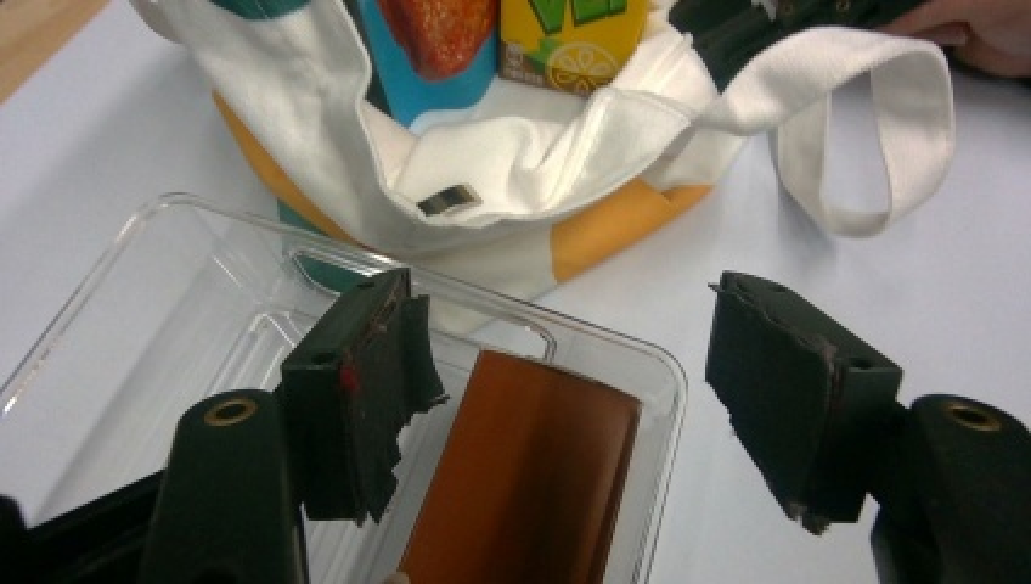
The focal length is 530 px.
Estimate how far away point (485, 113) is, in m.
0.265
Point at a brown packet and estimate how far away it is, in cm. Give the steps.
Location: (524, 475)
Opposite edges: (441, 462), (613, 515)
Apparent span = √((613 - 441)² + (515 - 462)²) = 180 px
Actual span ≈ 4.6 cm
Depth = focal length × actual span / apparent span = 530 × 4.6 / 180 = 13.5 cm
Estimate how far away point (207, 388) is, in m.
0.205
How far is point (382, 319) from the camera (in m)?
0.087
